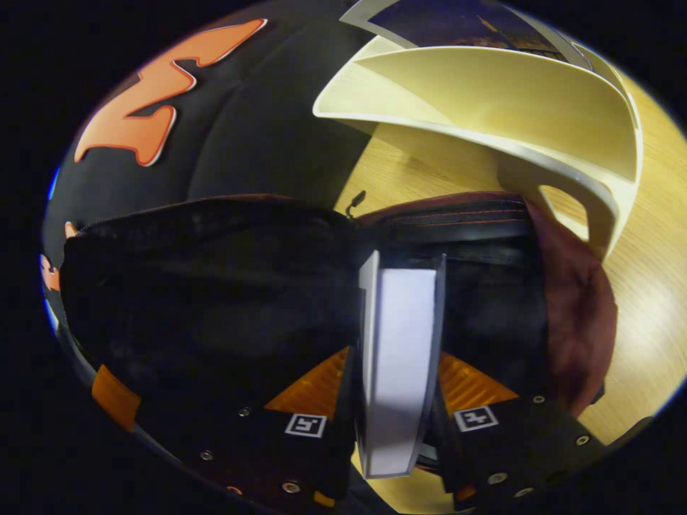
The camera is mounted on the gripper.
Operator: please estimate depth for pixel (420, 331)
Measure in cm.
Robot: 9.1 centimeters
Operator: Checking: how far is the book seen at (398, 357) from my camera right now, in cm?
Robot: 9.0 centimeters
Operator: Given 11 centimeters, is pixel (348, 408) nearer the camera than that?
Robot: yes
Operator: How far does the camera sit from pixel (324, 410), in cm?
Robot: 7.1 centimeters
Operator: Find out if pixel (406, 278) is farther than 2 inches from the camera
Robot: yes
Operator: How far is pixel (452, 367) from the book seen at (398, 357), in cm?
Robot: 3.6 centimeters
